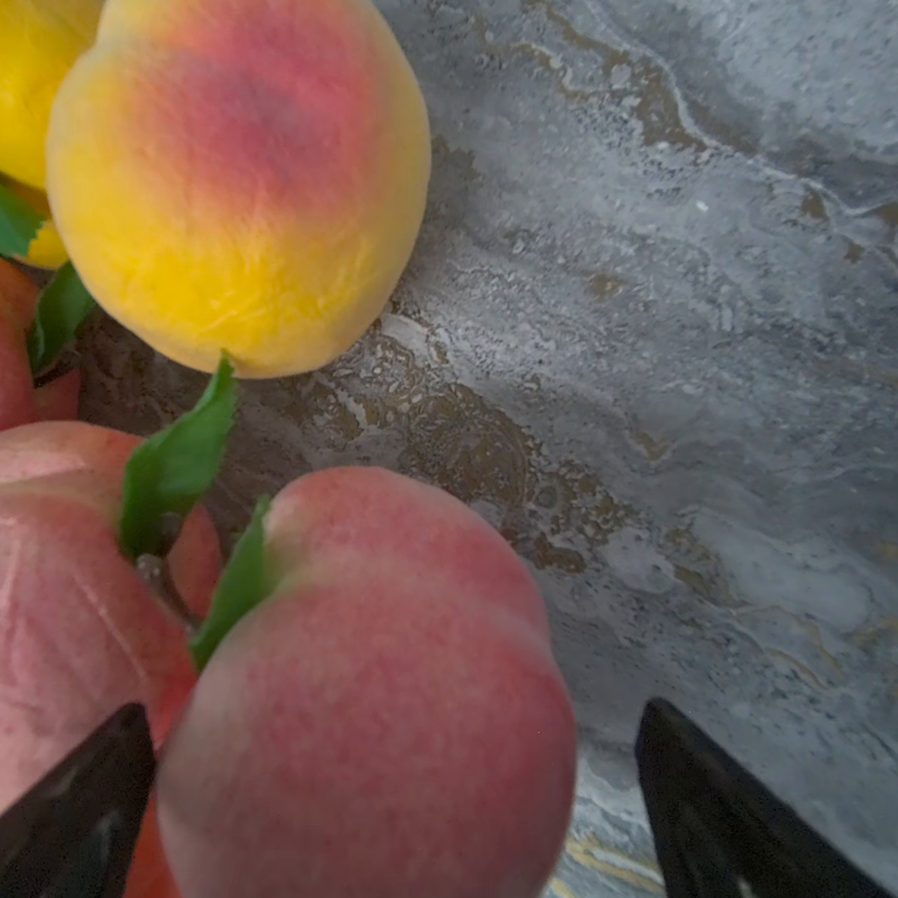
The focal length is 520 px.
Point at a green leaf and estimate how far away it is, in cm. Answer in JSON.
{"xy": [2, 221], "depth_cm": 11.5}
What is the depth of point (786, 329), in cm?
12.1
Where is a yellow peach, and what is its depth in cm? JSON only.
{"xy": [239, 147], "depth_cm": 8.2}
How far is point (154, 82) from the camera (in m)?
0.082
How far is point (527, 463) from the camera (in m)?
0.137
